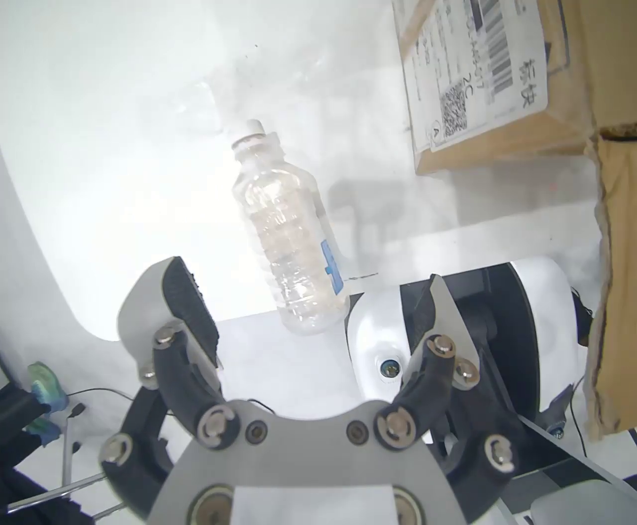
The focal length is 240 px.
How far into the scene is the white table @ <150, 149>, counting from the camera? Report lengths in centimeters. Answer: 22.4 cm.
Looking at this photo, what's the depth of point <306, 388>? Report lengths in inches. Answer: 41.1 in.
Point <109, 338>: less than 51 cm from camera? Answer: Yes.
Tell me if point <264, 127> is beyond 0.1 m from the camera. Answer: Yes.
